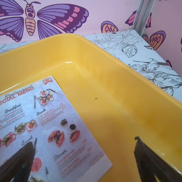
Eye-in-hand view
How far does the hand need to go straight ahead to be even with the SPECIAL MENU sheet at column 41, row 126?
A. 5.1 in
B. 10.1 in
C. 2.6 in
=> C
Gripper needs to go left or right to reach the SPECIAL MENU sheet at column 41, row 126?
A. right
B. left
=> B
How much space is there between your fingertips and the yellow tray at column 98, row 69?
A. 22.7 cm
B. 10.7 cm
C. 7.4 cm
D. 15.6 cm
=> D
